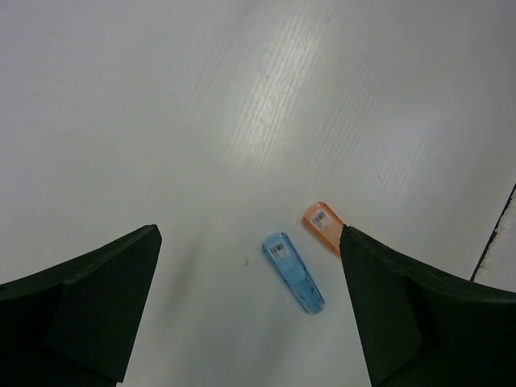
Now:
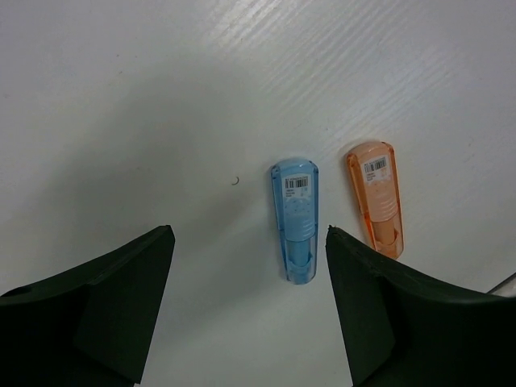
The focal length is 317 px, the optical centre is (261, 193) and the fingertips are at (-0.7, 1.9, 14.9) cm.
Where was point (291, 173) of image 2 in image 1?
[271, 244]
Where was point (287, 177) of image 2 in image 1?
[270, 247]
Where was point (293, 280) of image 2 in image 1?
[309, 312]
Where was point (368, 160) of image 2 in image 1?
[312, 216]
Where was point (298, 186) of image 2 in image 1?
[279, 249]
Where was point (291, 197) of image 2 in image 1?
[278, 257]
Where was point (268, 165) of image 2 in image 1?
[259, 245]
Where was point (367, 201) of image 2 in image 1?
[329, 241]
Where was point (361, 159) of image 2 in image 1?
[308, 217]
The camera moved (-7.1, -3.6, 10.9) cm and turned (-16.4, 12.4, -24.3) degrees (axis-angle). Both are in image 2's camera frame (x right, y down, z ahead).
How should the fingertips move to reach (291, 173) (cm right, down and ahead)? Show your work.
In image 1: (271, 244)
Lens distortion: small
Without the rotation = (271, 244) rotated by (16.4, -12.4, 24.3) degrees = (200, 140)
Disparity in x = 200 − 291 = -91 px
Pixels from centre = 200 − 261 = -61 px
Depth = (focal length × move right − pixels from centre × move ahead) ÷ disparity = (317 × (-7.1) − (-61) × 10.9) ÷ (-91) = (-2250.7 − (-664.9)) ÷ (-91) = -1585.8 ÷ (-91) = 17.4 cm
Right of the camera = (x − centre x) × depth ÷ focal length = (291 − 261) × 17.4 ÷ 317 = 1.6 cm
Down from the camera = (y − centre y) × depth ÷ focal length = (173 − 193) × 17.4 ÷ 317 = -1.1 cm
Offset = (right, down, depth) − fingertips = (1.6, -1.1, 17.4) − (-0.7, 1.9, 14.9) = (2.3, -3.0, 2.5) cm
Would closing now pinch that exact spot? no
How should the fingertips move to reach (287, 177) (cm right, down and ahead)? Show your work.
In image 1: (270, 247)
Lens distortion: small
Without the rotation = (270, 247) rotated by (16.4, -12.4, 24.3) degrees = (198, 142)
Disparity in x = 198 − 287 = -89 px
Pixels from centre = 198 − 261 = -63 px
Depth = (focal length × move right − pixels from centre × move ahead) ÷ disparity = (317 × (-7.1) − (-63) × 10.9) ÷ (-89) = (-2250.7 − (-686.7)) ÷ (-89) = -1564 ÷ (-89) = 17.6 cm
Right of the camera = (x − centre x) × depth ÷ focal length = (287 − 261) × 17.6 ÷ 317 = 1.4 cm
Down from the camera = (y − centre y) × depth ÷ focal length = (177 − 193) × 17.6 ÷ 317 = -0.9 cm
Offset = (right, down, depth) − fingertips = (1.4, -0.9, 17.6) − (-0.7, 1.9, 14.9) = (2.1, -2.8, 2.7) cm
Would closing now pinch that exact spot? no
